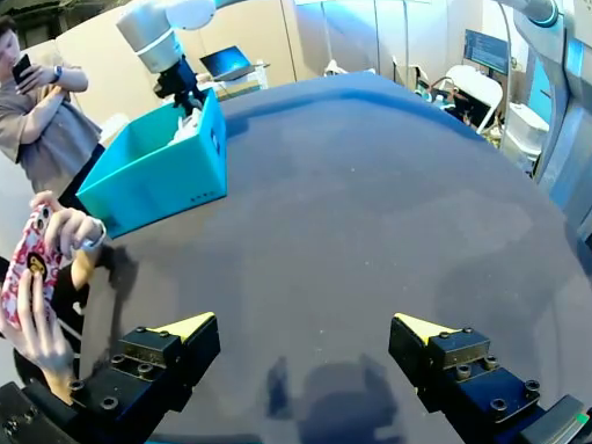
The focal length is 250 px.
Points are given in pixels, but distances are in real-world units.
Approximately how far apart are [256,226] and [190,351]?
1.031 feet

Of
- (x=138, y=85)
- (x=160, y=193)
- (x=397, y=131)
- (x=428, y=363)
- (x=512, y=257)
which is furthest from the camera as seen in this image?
(x=138, y=85)

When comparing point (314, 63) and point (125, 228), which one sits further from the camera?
point (314, 63)

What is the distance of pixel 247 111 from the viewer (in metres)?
0.759

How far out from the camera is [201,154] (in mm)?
382

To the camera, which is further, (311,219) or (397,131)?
(397,131)

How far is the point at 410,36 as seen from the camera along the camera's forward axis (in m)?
1.612

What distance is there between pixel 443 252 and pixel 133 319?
47.6cm

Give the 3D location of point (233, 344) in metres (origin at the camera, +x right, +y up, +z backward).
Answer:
(-0.077, -0.149, -0.265)

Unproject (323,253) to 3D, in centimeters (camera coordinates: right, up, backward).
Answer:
(3.8, -4.3, -33.4)

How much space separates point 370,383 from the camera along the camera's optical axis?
0.688 feet

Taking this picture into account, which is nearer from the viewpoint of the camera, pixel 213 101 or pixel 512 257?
pixel 512 257

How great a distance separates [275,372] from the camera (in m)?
0.236

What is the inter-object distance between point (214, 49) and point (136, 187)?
7.107 feet

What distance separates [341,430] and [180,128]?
0.649 meters

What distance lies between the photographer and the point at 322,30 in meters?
1.669

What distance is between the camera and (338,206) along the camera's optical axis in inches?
15.33

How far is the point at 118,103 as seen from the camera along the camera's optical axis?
1810 mm

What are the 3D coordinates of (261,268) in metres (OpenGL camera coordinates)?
(-0.049, -0.064, -0.335)

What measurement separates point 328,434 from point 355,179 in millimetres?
392

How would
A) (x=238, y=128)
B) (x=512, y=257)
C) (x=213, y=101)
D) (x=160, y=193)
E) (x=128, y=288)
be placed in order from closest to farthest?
(x=512, y=257), (x=128, y=288), (x=160, y=193), (x=213, y=101), (x=238, y=128)

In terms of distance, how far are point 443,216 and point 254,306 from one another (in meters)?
0.312

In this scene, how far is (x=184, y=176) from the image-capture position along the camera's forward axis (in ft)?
1.312
